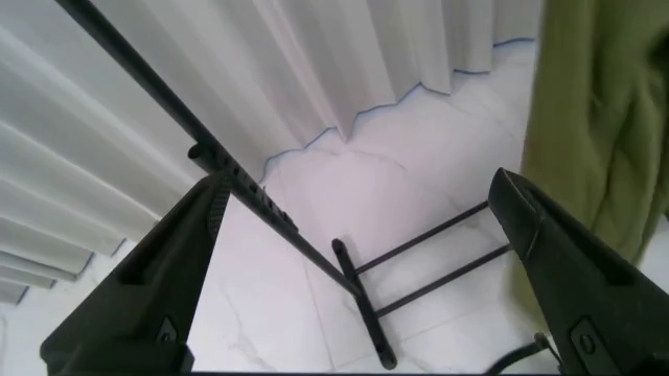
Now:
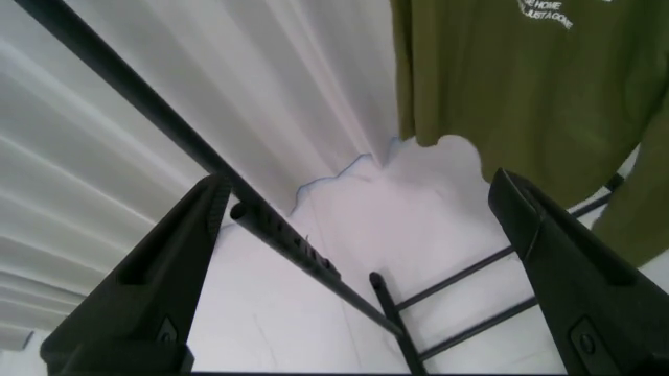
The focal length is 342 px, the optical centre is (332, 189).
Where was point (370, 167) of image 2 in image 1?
[336, 140]
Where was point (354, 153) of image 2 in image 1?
[321, 125]
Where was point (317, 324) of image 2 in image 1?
[281, 288]
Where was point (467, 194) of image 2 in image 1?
[426, 167]
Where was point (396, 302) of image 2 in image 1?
[356, 266]
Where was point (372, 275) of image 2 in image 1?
[334, 241]
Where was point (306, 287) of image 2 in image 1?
[272, 254]
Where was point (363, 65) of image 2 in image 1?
[329, 37]
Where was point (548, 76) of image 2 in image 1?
moved
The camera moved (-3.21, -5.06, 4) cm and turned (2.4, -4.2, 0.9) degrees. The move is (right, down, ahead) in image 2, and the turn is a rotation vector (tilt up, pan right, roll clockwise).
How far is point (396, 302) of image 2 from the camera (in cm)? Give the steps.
Same point in image 1: (356, 266)
Lens distortion: small
With the camera's turn undone = (356, 266) rotated by (-2.4, 4.2, -0.9) degrees = (383, 281)
Parallax in y = 281 − 302 = -21 px
Pixels from centre = 281 − 189 = 92 px
Depth = (focal length × move down − pixels from centre × move ahead) / parallax = (342 × (-5.06) − 92 × 4) / (-21) = (-1730.52 − 368) / (-21) = -2098.52 / (-21) = 99.9 cm
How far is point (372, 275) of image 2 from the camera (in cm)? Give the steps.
Same point in image 1: (334, 241)
Lens distortion: small
With the camera's turn undone = (334, 241) rotated by (-2.4, 4.2, -0.9) degrees = (360, 256)
Parallax in y = 256 − 275 = -19 px
Pixels from centre = 256 − 189 = 67 px
Depth = (focal length × move down − pixels from centre × move ahead) / parallax = (342 × (-5.06) − 67 × 4) / (-19) = (-1730.52 − 268) / (-19) = -1998.52 / (-19) = 105.2 cm
